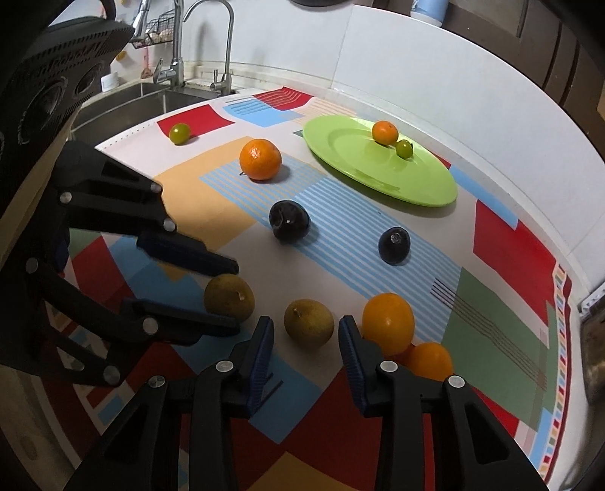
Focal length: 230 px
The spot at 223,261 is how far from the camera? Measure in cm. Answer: approx. 12.3 centimeters
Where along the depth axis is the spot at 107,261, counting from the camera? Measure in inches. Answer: approx. 5.1 inches
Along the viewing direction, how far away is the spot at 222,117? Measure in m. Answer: approx. 0.293 meters
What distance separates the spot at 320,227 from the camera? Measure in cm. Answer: approx. 18.5 centimeters
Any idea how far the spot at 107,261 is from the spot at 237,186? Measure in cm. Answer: approx. 13.1 centimeters
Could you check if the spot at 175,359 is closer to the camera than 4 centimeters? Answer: no
